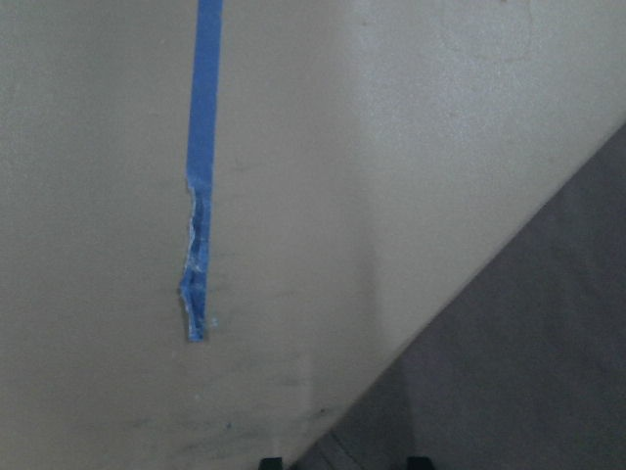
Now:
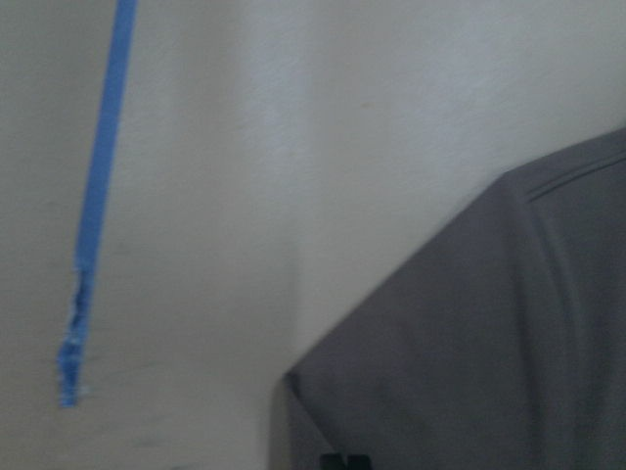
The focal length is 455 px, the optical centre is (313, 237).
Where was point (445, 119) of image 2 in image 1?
out of view
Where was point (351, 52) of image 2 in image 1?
out of view
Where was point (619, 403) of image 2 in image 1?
out of view
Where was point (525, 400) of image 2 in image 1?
out of view
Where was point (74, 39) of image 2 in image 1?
out of view
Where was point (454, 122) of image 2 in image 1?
out of view
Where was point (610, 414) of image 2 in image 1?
out of view
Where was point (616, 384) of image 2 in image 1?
out of view
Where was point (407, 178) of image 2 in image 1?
out of view
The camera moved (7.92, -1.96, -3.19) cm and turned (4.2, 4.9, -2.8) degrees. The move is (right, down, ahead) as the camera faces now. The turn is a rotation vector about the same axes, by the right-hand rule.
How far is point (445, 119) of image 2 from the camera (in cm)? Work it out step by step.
Match in image 1: out of view, so can't triangulate
Depth by eye ≈ 24.7 cm
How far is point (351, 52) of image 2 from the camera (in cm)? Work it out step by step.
Match in image 1: out of view, so can't triangulate
Depth by eye ≈ 24.8 cm
